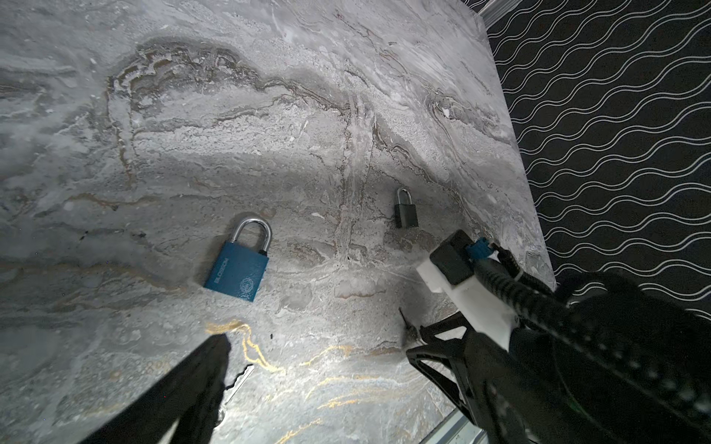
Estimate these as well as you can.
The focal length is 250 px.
To get the blue padlock at [240, 264] over to the dark padlock at [406, 215], would it have to move closer to the camera or farther from the camera? farther
Across the image, toward the dark padlock at [406, 215], which way does the blue padlock at [240, 264] need to go? Left or right? right
Measured against the silver shackle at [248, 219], does the dark padlock at [406, 215] sit left or right in the frame? right
To end up at the silver shackle, does the dark padlock at [406, 215] have to move farther from the camera or closer to it? closer
